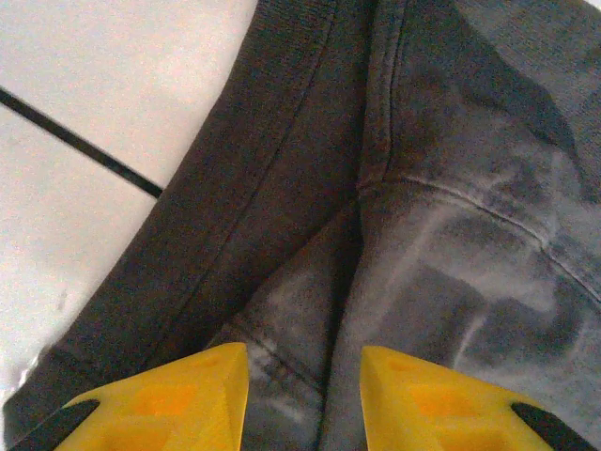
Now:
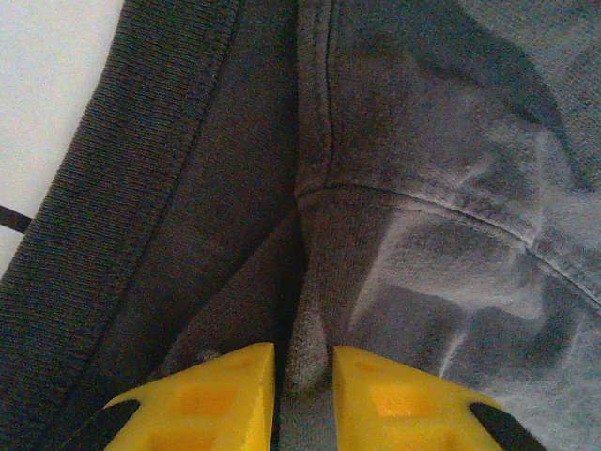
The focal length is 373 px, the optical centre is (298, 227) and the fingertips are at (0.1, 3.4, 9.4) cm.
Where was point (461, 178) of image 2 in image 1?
[490, 182]
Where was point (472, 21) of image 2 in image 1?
[505, 63]
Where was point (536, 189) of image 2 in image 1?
[551, 197]
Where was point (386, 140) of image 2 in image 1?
[433, 147]
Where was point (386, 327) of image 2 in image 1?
[421, 301]
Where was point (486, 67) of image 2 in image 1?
[515, 98]
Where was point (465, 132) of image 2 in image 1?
[494, 147]
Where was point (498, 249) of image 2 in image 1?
[516, 243]
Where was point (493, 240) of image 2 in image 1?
[513, 235]
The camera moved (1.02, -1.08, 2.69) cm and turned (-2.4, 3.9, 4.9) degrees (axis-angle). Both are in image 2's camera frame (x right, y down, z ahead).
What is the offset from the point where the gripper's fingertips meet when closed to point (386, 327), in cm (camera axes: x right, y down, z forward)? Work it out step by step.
Match in image 1: (421, 301)
Lens distortion: small
Corrected for the turn = (421, 301) rotated by (2.4, -3.9, -4.9) degrees = (398, 274)
Parallax in y = 274 - 327 = -53 px
Pixels from centre = 274 - 227 = 47 px
Depth = (focal length * move down - pixels from centre * move ahead) / parallax = (373 * (-1.08) - 47 * 2.69) / (-53) = (-402.84 - 126.43) / (-53) = -529.27 / (-53) = 10.0 cm
Right of the camera = (x - centre x) * depth / focal length = (386 - 298) * 10.0 / 373 = 2.4 cm
Down from the camera = (y - centre y) * depth / focal length = (327 - 227) * 10.0 / 373 = 2.7 cm
From the fingertips = (right, down, depth) - fingertips = (2.4, 2.7, 10.0) - (0.1, 3.4, 9.4) = (2.3, -0.7, 0.6) cm
Would the fingertips close on that exact spot? maybe
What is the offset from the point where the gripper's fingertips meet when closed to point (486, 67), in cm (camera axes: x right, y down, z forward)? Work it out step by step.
Match in image 1: (515, 98)
Lens distortion: too large to triangulate
Depth ≈ 10.9 cm
Right of the camera ≈ 5.6 cm
Down from the camera ≈ -4.8 cm
From the fingertips = (right, down, depth) - fingertips = (5.6, -4.8, 10.9) - (0.1, 3.4, 9.4) = (5.5, -8.2, 1.5) cm
Would the fingertips close on that exact spot? no
